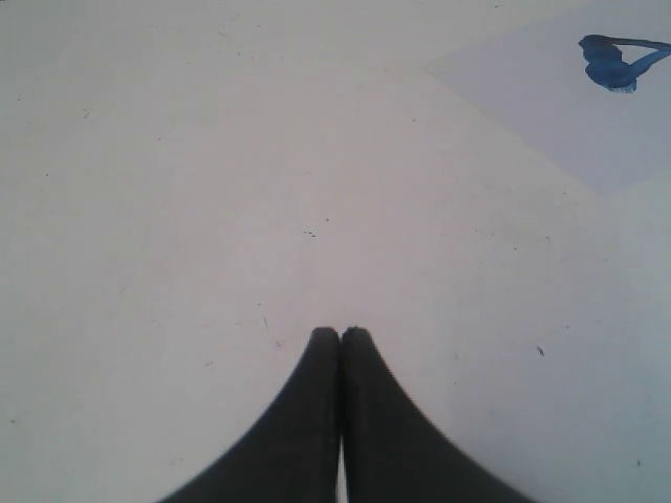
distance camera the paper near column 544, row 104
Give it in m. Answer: 0.397 m
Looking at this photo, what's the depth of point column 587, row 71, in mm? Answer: 425 mm
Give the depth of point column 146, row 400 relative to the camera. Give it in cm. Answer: 24.3 cm
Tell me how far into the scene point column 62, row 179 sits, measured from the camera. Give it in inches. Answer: 14.6 in
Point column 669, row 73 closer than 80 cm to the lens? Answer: Yes
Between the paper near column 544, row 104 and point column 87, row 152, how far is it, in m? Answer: 0.350 m
